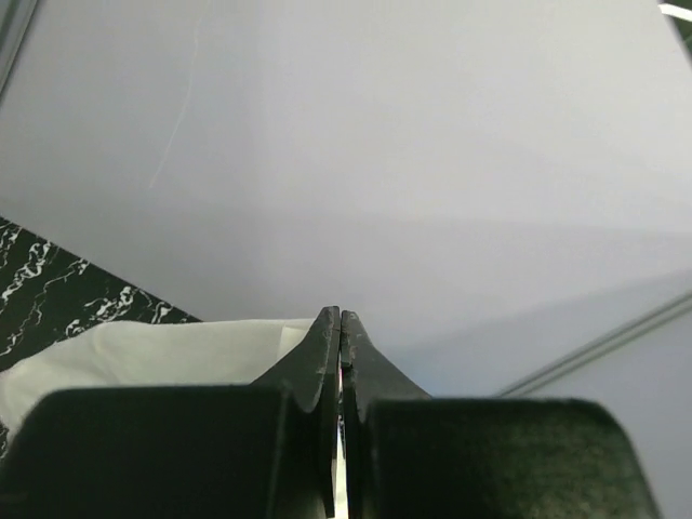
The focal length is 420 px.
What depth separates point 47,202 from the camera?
71.1cm

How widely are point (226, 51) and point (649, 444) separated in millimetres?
1412

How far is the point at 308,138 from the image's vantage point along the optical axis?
646 mm

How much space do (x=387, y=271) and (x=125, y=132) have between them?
19.88 inches

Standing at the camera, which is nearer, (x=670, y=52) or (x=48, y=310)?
(x=670, y=52)

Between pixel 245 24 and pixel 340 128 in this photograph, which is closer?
pixel 245 24

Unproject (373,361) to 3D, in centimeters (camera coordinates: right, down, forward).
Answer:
(0.6, 2.2, 9.4)

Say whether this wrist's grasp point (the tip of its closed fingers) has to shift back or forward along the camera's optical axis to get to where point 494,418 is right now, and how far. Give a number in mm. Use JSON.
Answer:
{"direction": "back", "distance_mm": 116}

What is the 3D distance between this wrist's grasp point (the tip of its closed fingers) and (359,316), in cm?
76.4

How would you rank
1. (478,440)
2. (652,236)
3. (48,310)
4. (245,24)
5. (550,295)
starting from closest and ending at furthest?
(478,440)
(245,24)
(48,310)
(652,236)
(550,295)

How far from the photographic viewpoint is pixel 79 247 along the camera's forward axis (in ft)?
2.541

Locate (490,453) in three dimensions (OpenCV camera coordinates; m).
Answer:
(0.011, 0.014, 0.032)

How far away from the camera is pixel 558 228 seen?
766mm

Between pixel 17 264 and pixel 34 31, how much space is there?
14.59 inches

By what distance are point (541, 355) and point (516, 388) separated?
4.93 inches

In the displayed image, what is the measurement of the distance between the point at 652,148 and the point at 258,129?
0.621 m

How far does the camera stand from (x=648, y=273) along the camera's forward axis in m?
0.839

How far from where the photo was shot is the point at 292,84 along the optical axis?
593 millimetres

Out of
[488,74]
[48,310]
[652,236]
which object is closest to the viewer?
[488,74]

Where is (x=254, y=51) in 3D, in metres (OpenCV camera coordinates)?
(-0.125, -0.286, 0.564)

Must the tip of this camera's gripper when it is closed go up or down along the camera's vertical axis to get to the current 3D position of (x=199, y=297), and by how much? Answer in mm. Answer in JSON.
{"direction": "down", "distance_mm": 51}

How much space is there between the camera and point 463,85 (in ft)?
1.962

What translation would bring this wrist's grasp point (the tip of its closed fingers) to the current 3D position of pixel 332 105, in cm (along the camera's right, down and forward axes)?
(-2.0, -25.0, 46.4)

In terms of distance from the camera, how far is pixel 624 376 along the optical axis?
994 mm

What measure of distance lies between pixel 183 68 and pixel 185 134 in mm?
97

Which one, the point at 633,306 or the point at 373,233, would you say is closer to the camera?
the point at 373,233

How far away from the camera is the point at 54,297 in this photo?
71.0cm
